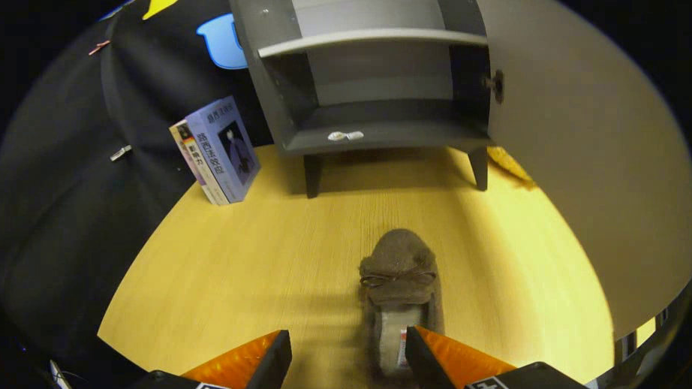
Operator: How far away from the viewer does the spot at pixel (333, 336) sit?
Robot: 25.2cm
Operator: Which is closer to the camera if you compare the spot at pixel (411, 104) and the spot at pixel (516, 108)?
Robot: the spot at pixel (516, 108)
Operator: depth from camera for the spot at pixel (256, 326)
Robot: 27.5cm
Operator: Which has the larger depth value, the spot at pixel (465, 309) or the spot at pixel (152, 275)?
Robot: the spot at pixel (152, 275)
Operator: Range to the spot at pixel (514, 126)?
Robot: 24.3cm
